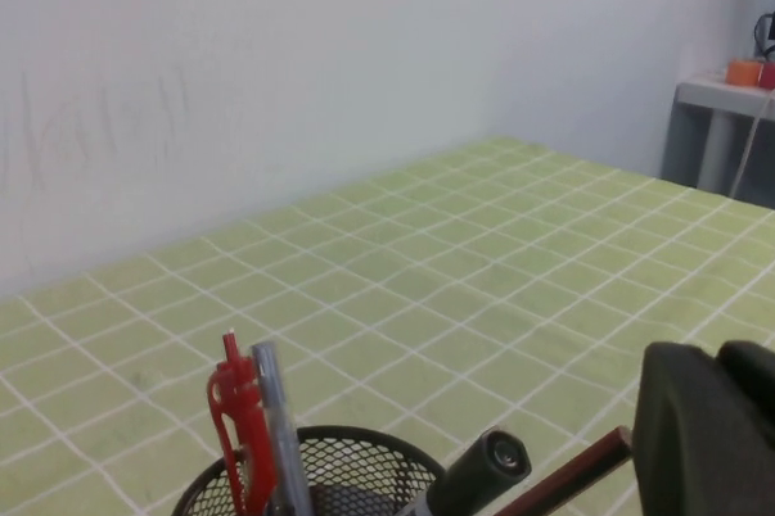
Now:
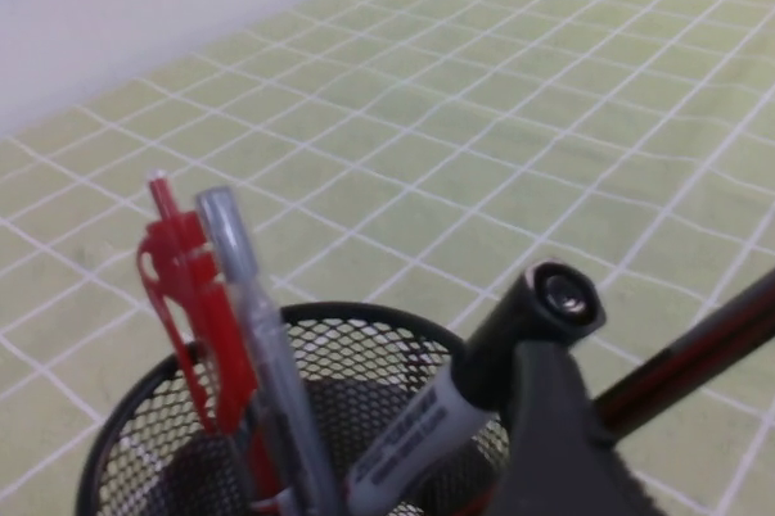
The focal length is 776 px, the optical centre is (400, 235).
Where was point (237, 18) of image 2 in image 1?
[286, 195]
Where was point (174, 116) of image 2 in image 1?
[224, 271]
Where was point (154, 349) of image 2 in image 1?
[191, 460]
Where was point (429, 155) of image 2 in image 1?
[432, 327]
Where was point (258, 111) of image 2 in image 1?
[295, 274]
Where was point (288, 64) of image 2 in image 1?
[324, 238]
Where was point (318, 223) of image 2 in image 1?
[333, 373]
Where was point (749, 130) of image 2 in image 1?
[700, 337]
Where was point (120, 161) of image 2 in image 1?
[176, 303]
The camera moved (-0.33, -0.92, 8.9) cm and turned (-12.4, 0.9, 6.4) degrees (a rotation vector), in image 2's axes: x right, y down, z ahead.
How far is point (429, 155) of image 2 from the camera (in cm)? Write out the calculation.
Match in image 1: (432, 327)
Lens distortion: small
With the camera's turn undone = (432, 327) rotated by (12.4, -0.9, -6.4) degrees = (420, 155)
Parallax in x = 420 − 429 = -9 px, too small to triangulate
Depth by eye ≈ 43.7 cm
